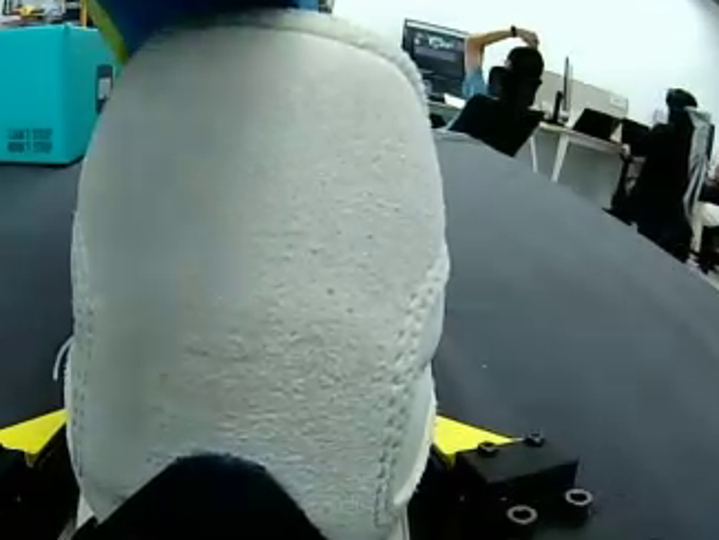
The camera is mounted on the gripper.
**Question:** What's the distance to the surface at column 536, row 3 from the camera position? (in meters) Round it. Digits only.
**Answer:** 2.92

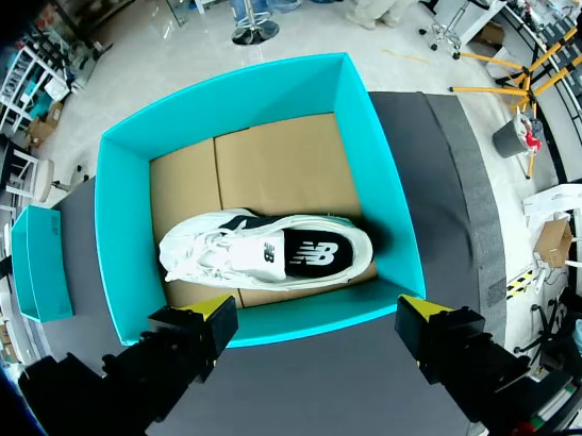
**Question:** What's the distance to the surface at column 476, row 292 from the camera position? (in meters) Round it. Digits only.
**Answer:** 0.30

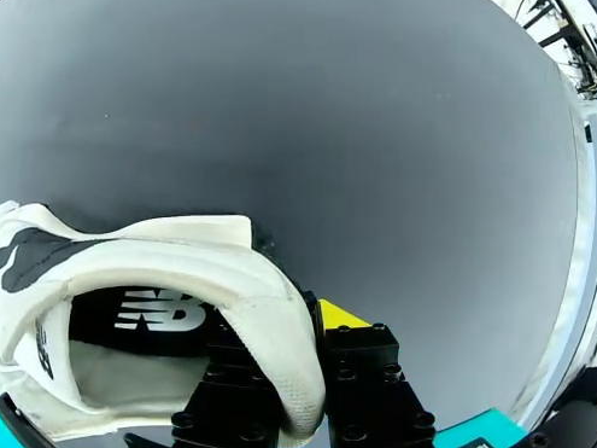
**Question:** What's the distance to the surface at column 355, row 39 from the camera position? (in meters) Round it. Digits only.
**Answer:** 0.17

